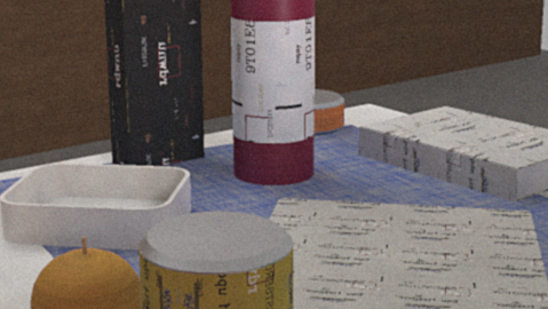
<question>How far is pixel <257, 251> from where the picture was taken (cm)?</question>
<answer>45.2</answer>
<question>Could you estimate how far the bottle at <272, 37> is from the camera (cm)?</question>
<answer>86.1</answer>
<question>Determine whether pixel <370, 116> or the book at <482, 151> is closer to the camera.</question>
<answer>book at <482, 151></answer>
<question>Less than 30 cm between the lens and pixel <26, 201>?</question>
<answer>No.</answer>
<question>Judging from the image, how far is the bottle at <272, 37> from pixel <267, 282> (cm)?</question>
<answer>44.2</answer>
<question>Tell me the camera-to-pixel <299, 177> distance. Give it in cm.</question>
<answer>90.6</answer>
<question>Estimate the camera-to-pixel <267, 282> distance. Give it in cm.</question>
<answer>44.9</answer>
